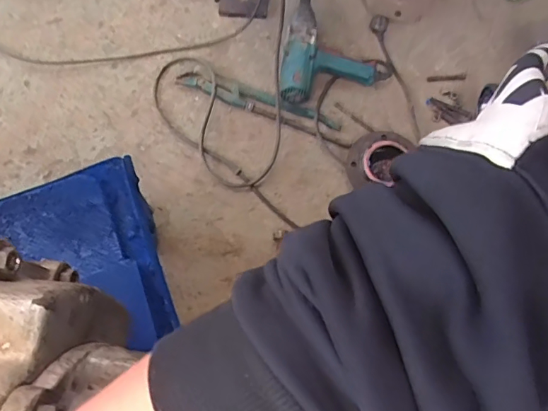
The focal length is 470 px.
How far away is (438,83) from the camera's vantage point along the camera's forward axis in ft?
3.52

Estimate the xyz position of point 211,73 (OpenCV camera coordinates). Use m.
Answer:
(-0.141, -0.298, 1.068)

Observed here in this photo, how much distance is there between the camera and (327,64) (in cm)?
104.6

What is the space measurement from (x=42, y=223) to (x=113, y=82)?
45.1 cm

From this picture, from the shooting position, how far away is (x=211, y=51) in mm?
1078

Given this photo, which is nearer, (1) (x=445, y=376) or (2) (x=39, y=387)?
(1) (x=445, y=376)

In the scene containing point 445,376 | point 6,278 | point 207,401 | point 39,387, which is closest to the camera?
point 445,376

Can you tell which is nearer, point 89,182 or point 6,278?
point 6,278

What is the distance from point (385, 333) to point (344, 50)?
3.665 ft

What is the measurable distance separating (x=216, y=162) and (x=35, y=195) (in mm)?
360

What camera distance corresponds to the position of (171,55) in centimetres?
109.4

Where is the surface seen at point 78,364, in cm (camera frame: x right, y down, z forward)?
(-16.3, 13.2, 38.8)

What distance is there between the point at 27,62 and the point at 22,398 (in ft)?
3.23

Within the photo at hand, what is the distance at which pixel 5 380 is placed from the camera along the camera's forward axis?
33.9 cm

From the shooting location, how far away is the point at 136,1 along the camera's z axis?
1.13 m

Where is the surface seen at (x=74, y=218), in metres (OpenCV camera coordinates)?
(-0.316, 0.020, 0.744)

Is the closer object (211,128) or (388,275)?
(388,275)

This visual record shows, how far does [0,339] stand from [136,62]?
84.1 centimetres

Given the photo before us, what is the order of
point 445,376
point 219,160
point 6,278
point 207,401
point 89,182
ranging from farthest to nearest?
point 219,160
point 89,182
point 6,278
point 207,401
point 445,376

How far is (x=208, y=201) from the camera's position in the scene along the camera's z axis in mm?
977

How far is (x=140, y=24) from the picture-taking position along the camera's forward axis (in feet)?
3.66

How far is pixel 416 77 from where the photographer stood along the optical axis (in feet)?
3.57

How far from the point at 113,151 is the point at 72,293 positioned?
66.1 centimetres
